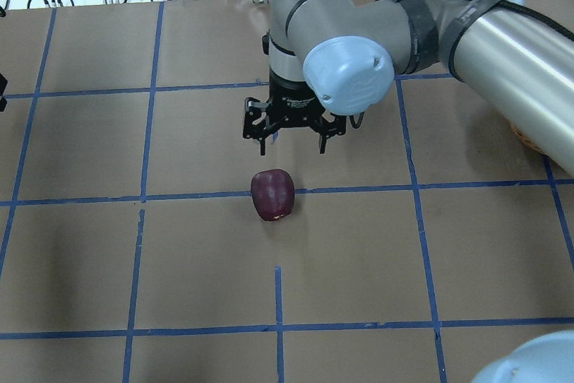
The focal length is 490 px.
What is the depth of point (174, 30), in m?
1.05
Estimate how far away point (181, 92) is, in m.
0.99
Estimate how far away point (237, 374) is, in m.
0.76
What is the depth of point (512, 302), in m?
0.78
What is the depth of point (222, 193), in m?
0.90
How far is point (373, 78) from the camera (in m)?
0.45
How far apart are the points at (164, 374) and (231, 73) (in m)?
0.58
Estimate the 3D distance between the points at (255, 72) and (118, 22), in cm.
34.3
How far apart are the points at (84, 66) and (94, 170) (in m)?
0.26
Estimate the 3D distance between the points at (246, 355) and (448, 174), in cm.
47.2
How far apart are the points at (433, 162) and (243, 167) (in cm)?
34.7
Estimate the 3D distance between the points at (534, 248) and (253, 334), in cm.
48.7
